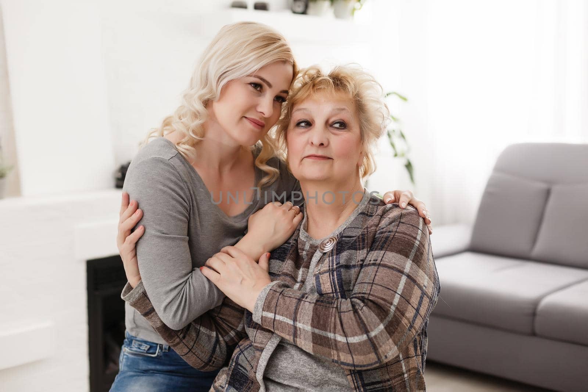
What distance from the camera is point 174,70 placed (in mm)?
3295

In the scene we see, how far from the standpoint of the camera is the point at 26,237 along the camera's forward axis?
8.40ft

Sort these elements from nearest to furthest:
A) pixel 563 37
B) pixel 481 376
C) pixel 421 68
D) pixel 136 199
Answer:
pixel 136 199 → pixel 481 376 → pixel 563 37 → pixel 421 68

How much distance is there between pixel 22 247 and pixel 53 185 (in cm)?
38

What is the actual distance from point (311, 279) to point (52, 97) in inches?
74.7

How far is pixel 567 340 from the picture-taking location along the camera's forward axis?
2.40 m

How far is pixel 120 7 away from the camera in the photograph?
3.05m

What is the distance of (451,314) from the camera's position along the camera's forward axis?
273 centimetres

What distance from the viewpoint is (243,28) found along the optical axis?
4.80 feet

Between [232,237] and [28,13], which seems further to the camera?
[28,13]

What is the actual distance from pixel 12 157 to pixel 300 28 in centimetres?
180

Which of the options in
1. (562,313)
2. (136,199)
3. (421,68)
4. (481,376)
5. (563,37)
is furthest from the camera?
(421,68)

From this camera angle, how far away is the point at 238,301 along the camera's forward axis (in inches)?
53.4

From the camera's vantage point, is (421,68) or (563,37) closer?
(563,37)

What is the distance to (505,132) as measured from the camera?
385 centimetres

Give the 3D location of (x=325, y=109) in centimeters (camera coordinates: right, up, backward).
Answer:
(8, 22, -144)

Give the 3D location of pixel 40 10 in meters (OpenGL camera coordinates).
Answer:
(-1.18, 0.86, -2.65)

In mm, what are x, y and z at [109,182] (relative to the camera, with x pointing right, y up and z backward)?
(-967, 73, -2986)

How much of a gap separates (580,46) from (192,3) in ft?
7.66

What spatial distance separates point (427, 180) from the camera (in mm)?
4336

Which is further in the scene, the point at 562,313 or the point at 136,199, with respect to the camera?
the point at 562,313

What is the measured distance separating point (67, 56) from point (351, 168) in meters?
1.87

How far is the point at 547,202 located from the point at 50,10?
8.96 feet
